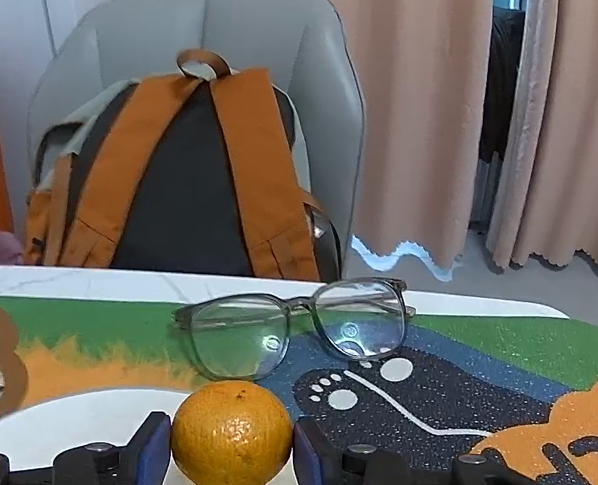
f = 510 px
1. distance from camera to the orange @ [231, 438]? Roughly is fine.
13 cm.
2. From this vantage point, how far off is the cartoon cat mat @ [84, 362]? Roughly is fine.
27 cm.
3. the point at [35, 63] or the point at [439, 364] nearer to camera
The point at [439, 364].
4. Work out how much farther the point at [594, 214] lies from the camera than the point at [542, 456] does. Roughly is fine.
125 cm.
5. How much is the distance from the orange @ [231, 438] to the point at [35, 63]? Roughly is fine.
91 cm.
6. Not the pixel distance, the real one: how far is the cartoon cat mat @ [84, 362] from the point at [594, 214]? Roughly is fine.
164 cm.
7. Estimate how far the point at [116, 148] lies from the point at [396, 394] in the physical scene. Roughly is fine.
44 cm.
